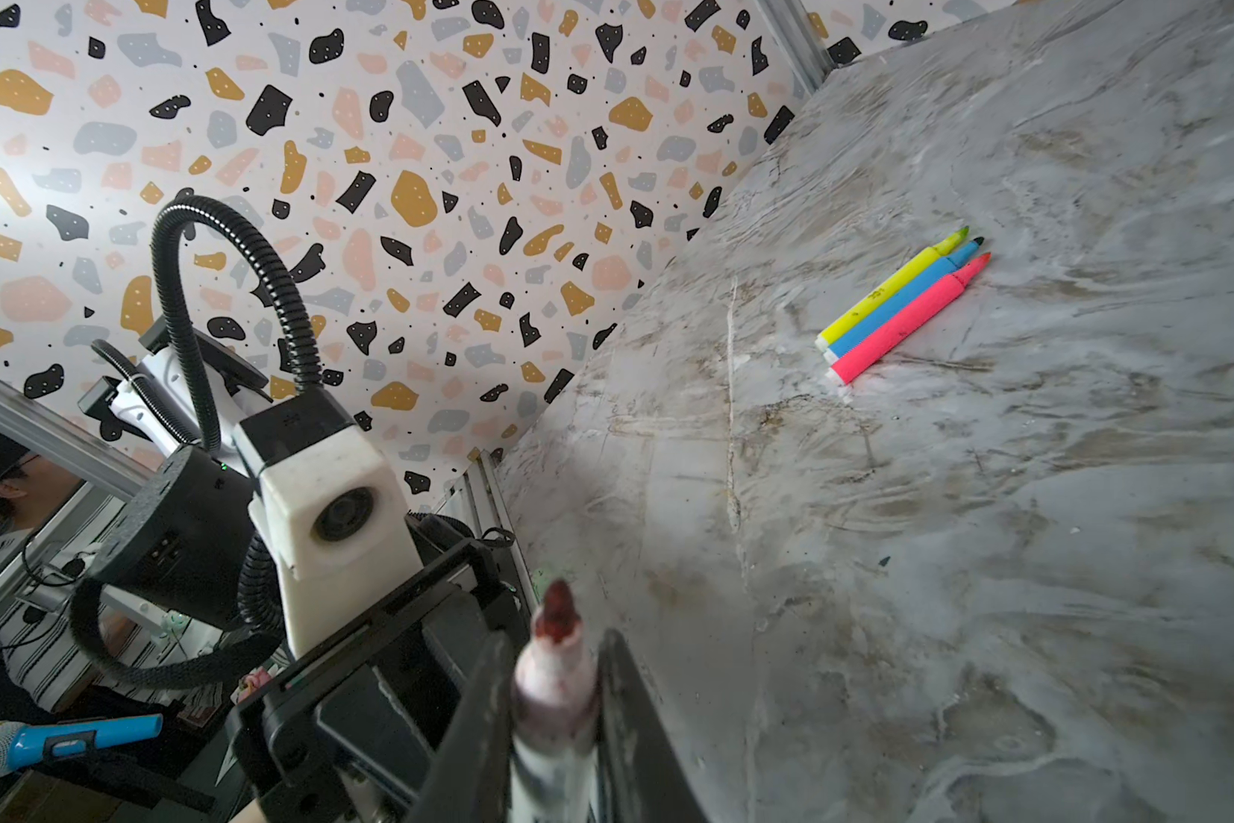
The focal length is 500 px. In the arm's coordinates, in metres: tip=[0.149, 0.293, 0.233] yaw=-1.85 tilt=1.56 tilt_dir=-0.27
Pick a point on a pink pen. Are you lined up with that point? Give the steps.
Pink pen: at (553, 684)
Going straight down, the gripper lands: below the image
Error right in the image ≈ 0.012 m
Error up in the image ≈ -0.017 m, ignoring height (the point only appears above the landing spot because of the viewpoint)
Image right, in the arm's axes = (cos(yaw), sin(yaw)) = (cos(-1.85), sin(-1.85)) = (-0.276, -0.961)
Image up, in the arm's axes = (-sin(yaw), cos(yaw)) = (0.961, -0.276)
Move = error right · image right + error up · image up = 0.012 · (-0.276, -0.961) + (-0.017) · (0.961, -0.276) = (-0.020, -0.007) m
Target = tip + move = (0.149, 0.293) + (-0.020, -0.007) = (0.129, 0.286) m
Length of the move = √((-0.020)² + (-0.007)²) = 0.021 m
Lined up (within 0.02 m)? 0.021 ≥ 0.02, so no
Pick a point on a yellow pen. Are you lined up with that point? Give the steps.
Yellow pen: at (950, 242)
Going straight down, the gripper lands: below the image
Error right in the image ≈ 0.213 m
Error up in the image ≈ 0.294 m
Image right, in the arm's axes = (cos(yaw), sin(yaw)) = (cos(-1.85), sin(-1.85)) = (-0.276, -0.961)
Image up, in the arm's axes = (-sin(yaw), cos(yaw)) = (0.961, -0.276)
Move = error right · image right + error up · image up = 0.213 · (-0.276, -0.961) + 0.294 · (0.961, -0.276) = (0.224, -0.286) m
Target = tip + move = (0.149, 0.293) + (0.224, -0.286) = (0.373, 0.007) m
Length of the move = √(0.224² + (-0.286)²) = 0.363 m
Lined up (within 0.02 m)? 0.363 ≥ 0.02, so no
